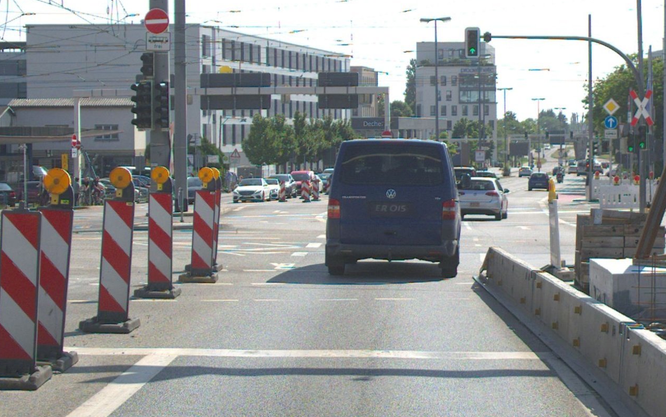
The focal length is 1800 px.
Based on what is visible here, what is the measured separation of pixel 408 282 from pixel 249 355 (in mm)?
9695

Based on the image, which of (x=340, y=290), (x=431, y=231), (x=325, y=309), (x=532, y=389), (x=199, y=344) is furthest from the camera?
(x=431, y=231)

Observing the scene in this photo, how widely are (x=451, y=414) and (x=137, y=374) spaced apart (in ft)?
9.05

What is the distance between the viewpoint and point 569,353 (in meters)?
14.7

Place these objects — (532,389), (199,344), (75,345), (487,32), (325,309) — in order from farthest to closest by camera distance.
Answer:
1. (487,32)
2. (325,309)
3. (199,344)
4. (75,345)
5. (532,389)

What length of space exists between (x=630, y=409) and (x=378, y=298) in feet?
32.2

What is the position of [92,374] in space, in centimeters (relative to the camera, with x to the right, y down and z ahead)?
(-176, 121, 1325)

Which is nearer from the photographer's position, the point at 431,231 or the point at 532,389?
the point at 532,389

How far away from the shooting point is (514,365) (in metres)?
13.9

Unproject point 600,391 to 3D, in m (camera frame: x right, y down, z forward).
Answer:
(1.83, 1.24, 12.29)

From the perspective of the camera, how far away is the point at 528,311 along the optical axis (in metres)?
18.9

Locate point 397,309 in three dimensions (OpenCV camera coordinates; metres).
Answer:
(0.69, 1.08, 19.35)

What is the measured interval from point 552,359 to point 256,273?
1121 cm

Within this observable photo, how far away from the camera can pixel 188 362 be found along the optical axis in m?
14.0

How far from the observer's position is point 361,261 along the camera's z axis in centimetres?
2534

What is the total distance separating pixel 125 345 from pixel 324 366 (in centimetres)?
228

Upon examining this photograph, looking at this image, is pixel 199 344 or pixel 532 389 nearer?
pixel 532 389

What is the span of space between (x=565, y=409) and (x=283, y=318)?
686 cm

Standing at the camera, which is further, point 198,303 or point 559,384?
point 198,303

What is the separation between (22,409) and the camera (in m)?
11.5

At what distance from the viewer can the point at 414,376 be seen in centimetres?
1332

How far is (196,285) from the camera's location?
74.5 ft

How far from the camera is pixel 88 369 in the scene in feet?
44.2
